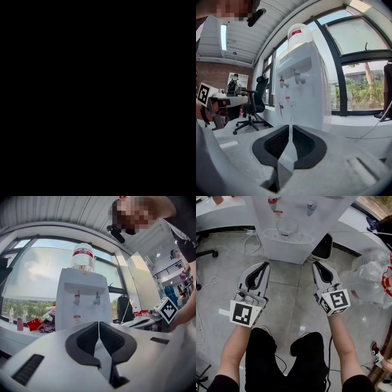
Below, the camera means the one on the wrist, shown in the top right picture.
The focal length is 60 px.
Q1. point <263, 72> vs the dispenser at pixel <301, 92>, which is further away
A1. Farther: point <263, 72>

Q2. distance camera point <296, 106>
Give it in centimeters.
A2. About 27.1 centimeters from the camera.

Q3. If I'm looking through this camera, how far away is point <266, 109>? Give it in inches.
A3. I'd estimate 46.1 inches.

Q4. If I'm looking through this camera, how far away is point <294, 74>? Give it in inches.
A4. Roughly 11.6 inches.

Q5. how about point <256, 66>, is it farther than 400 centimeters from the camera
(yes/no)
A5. no

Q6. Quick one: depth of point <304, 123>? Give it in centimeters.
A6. It's 22.4 centimeters away.

